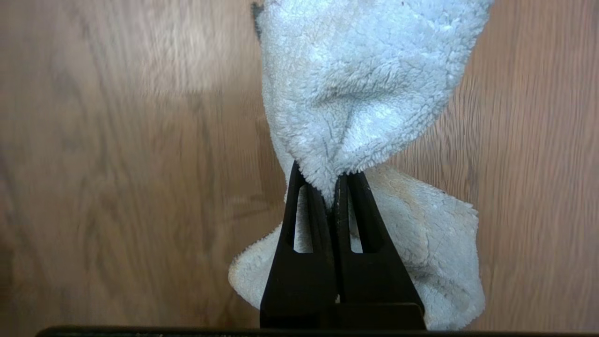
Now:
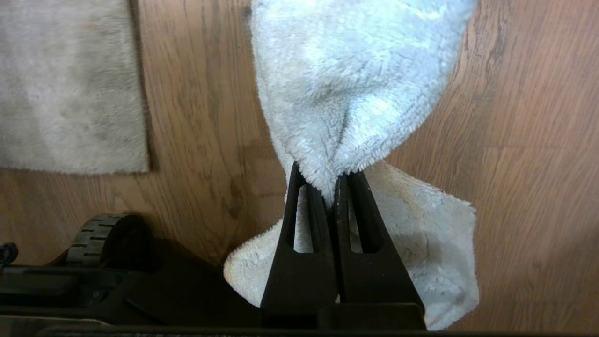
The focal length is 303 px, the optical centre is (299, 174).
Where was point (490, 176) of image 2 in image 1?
[488, 292]
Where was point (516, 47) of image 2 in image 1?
[488, 175]
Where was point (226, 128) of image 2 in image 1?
[220, 263]
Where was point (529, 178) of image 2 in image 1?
[527, 291]
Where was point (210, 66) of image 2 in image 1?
[204, 208]
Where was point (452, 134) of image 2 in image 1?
hidden
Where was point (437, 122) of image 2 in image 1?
hidden
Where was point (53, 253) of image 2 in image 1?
out of view
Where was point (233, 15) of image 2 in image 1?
[225, 163]
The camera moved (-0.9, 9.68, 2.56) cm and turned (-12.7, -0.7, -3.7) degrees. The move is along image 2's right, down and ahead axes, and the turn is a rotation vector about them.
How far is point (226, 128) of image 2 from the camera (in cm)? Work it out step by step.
Same point in image 1: (220, 263)
Lens distortion: small
Without the rotation = (220, 263) rotated by (12.7, 0.7, 3.7) degrees = (224, 188)
Parallax in y = 188 - 128 = 60 px
Pixels from centre = 188 - 174 = 14 px
Depth = (focal length * move down - pixels from centre * move ahead) / parallax = (303 * 9.68 - 14 * 2.56) / 60 = (2933.04 - 35.84) / 60 = 2897.2 / 60 = 48.3 cm
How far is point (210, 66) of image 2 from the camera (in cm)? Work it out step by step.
Same point in image 1: (204, 208)
Lens distortion: small
Without the rotation = (204, 208) rotated by (12.7, 0.7, 3.7) degrees = (208, 135)
Parallax in y = 135 - 66 = 69 px
Pixels from centre = 135 - 174 = -39 px
Depth = (focal length * move down - pixels from centre * move ahead) / parallax = (303 * 9.68 - (-39) * 2.56) / 69 = (2933.04 - (-99.84)) / 69 = 3032.88 / 69 = 44.0 cm
